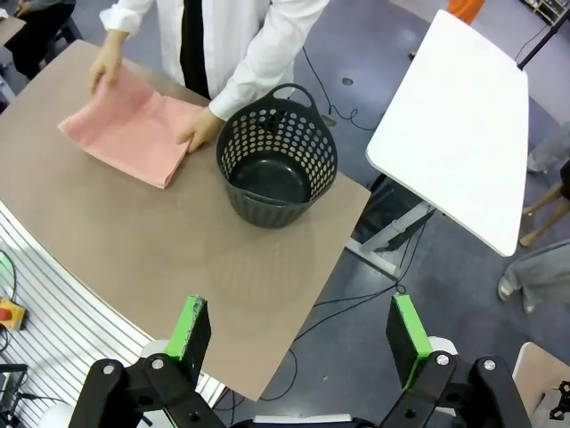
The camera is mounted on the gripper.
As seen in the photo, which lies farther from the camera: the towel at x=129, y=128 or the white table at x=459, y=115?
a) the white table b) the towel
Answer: a
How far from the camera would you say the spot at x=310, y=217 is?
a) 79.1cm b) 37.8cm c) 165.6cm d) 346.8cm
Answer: a
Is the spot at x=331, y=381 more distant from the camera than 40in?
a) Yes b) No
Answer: a
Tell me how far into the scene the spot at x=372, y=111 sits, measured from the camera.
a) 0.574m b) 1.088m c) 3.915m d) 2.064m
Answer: d
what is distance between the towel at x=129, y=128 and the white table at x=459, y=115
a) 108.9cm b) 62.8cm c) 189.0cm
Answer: a
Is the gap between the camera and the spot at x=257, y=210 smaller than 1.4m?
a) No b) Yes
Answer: b
